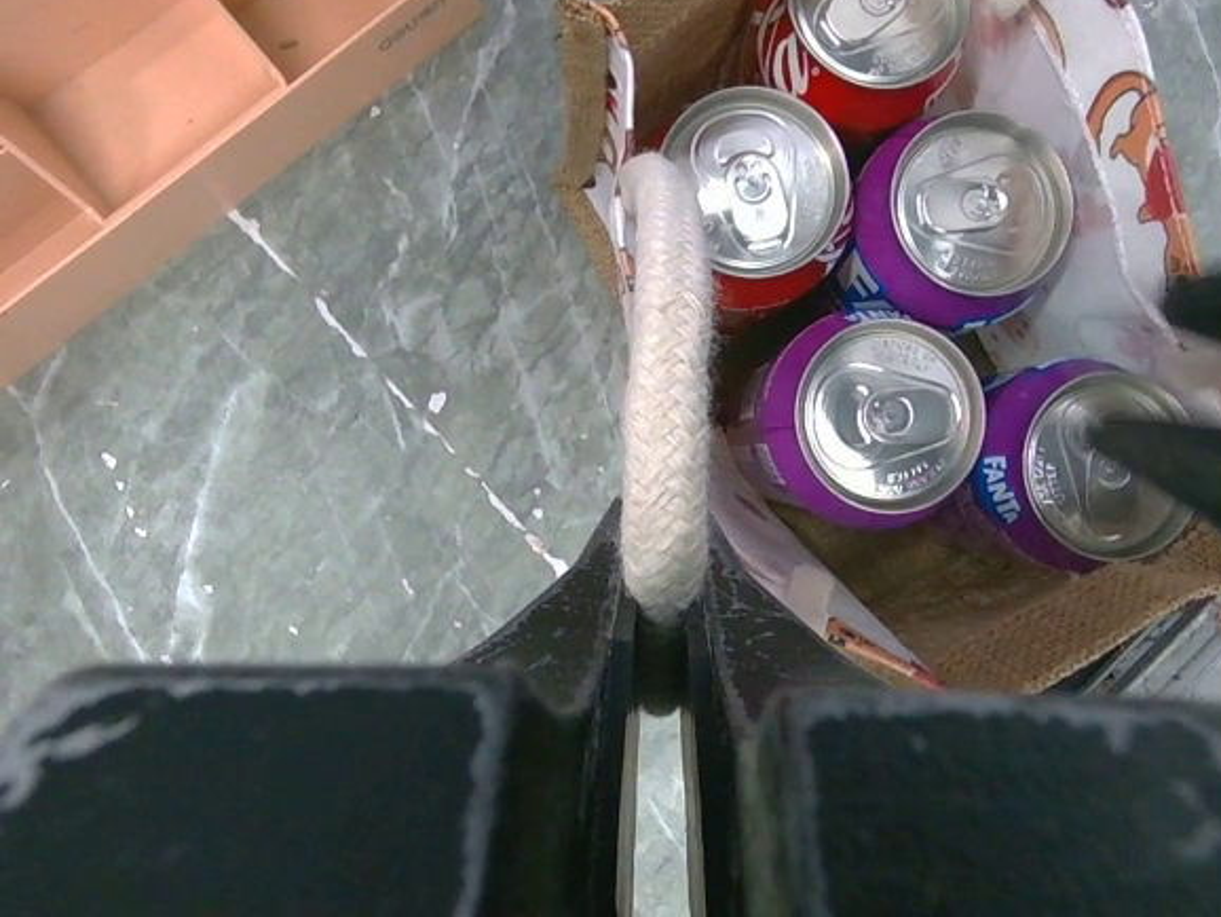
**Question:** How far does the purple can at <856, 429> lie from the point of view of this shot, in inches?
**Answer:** 8.9 inches.

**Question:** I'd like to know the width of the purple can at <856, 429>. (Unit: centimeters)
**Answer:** 6.7 centimeters.

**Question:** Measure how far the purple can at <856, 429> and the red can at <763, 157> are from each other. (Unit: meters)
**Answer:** 0.079 meters.

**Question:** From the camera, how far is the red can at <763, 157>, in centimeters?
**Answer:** 22.9 centimeters.

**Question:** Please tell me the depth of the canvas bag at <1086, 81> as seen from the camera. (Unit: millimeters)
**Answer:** 230 millimeters.

